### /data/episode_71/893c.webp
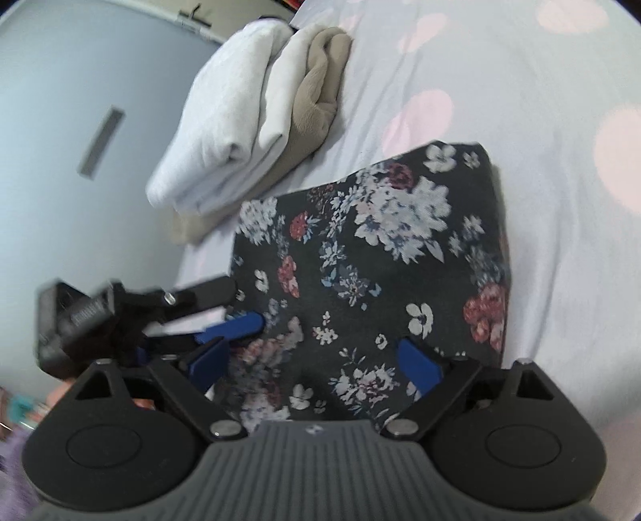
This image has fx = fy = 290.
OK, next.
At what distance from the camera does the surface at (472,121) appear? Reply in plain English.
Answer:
17.7 cm.
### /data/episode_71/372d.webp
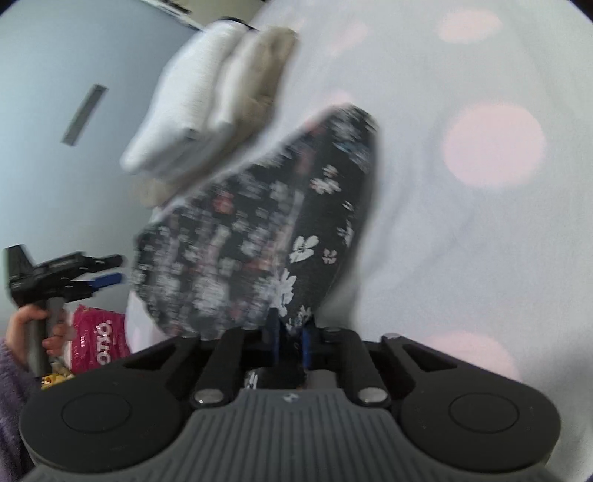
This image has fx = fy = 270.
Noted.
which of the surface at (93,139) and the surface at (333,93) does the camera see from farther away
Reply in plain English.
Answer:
My answer is the surface at (93,139).
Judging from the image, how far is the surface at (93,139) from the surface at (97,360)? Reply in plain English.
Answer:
I get 120.2 cm.
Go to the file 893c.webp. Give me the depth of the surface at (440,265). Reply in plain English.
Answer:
I'd estimate 14.7 cm.
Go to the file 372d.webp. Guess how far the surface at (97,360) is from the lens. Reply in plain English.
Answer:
That's 101.2 cm.
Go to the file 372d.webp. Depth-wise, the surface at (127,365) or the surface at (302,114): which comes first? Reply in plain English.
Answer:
The surface at (127,365) is closer to the camera.
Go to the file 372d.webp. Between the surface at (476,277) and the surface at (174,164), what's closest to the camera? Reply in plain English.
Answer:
The surface at (476,277) is closer to the camera.
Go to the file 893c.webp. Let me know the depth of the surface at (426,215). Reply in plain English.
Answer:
I'd estimate 15.4 cm.
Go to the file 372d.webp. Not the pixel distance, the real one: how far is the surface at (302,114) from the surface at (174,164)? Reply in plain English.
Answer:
About 22.8 cm apart.
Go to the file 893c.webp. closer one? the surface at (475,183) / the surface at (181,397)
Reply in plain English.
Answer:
The closer one is the surface at (181,397).
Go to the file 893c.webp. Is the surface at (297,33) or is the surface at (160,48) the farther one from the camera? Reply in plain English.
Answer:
The surface at (160,48) is further away.
